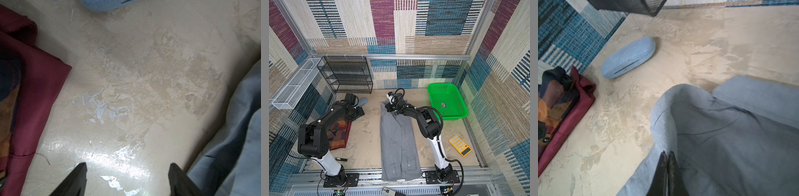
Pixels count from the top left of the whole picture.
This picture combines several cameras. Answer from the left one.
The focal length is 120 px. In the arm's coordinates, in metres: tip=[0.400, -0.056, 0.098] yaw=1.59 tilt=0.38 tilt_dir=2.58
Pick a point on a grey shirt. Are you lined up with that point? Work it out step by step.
Grey shirt: pixel (258, 128)
Spot straight below the gripper: (113, 130)
Error right in the image ~ 0.196 m
Error up in the image ~ 0.006 m
Image right, in the arm's axes = (cos(yaw), sin(yaw)) = (cos(1.59), sin(1.59)) = (-0.019, 1.000)
Image up, in the arm's axes = (-sin(yaw), cos(yaw)) = (-1.000, -0.019)
Move = error right * image right + error up * image up = 0.196 * (-0.019, 1.000) + 0.006 * (-1.000, -0.019) = (-0.010, 0.196) m
New position = tip + move = (0.400, -0.056) + (-0.010, 0.196) = (0.390, 0.140) m
Length of the move = sqrt((-0.010)**2 + 0.196**2) = 0.196 m
Lined up (within 0.02 m)? 0.196 >= 0.02, so no
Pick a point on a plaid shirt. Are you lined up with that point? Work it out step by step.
Plaid shirt: pixel (0, 118)
Spot straight below the gripper: (113, 130)
Error right in the image ~ -0.104 m
Error up in the image ~ 0.036 m
Image right, in the arm's axes = (cos(yaw), sin(yaw)) = (cos(1.59), sin(1.59)) = (-0.019, 1.000)
Image up, in the arm's axes = (-sin(yaw), cos(yaw)) = (-1.000, -0.019)
Move = error right * image right + error up * image up = -0.104 * (-0.019, 1.000) + 0.036 * (-1.000, -0.019) = (-0.034, -0.105) m
New position = tip + move = (0.400, -0.056) + (-0.034, -0.105) = (0.366, -0.161) m
Length of the move = sqrt((-0.034)**2 + (-0.105)**2) = 0.110 m
Lined up (within 0.02 m)? 0.110 >= 0.02, so no
